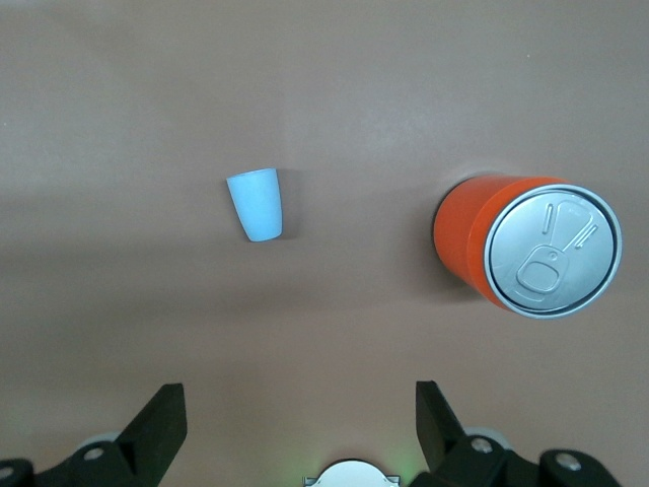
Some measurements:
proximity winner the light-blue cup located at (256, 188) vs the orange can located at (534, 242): The orange can.
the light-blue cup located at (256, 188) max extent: 10.9 cm.
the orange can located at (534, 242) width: 16.7 cm.
